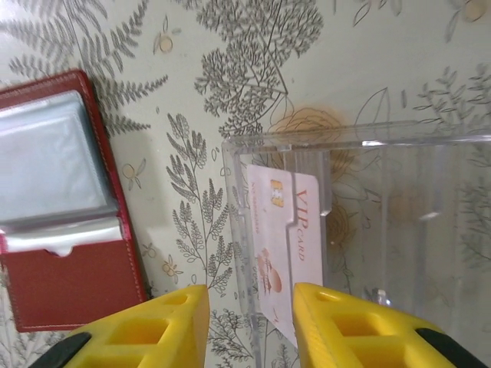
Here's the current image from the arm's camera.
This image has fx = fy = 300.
Along the line the hand is pointing, how far ahead of the fingertips does the red card holder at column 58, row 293 lie (cm)?
Estimated 8.0 cm.
The red card holder, left of the hand or right of it?
My answer: left.
